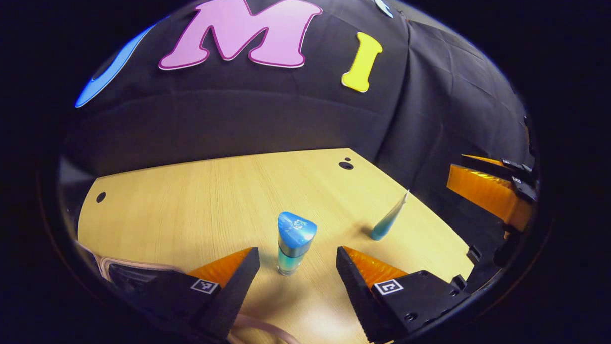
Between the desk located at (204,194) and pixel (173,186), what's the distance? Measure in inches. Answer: 4
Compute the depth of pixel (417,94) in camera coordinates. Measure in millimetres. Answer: 581
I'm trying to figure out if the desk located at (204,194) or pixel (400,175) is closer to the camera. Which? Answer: desk located at (204,194)
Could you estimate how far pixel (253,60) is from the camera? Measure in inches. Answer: 11
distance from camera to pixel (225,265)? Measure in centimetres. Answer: 9
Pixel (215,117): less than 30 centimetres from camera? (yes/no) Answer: No
